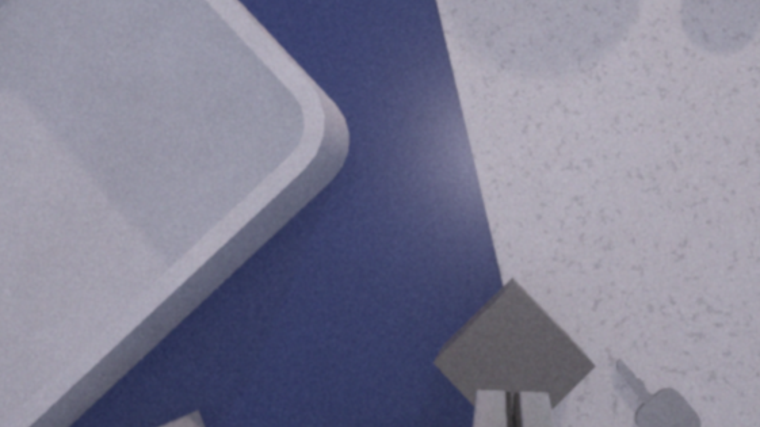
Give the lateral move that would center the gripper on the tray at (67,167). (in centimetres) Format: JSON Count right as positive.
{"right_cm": -19}
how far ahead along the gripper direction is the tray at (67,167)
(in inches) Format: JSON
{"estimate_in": 6}
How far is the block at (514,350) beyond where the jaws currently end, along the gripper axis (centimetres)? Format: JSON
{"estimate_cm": 8}
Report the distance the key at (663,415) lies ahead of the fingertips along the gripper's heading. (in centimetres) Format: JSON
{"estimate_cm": 10}
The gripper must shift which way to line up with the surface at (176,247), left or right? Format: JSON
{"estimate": "left"}
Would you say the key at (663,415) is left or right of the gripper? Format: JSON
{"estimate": "right"}
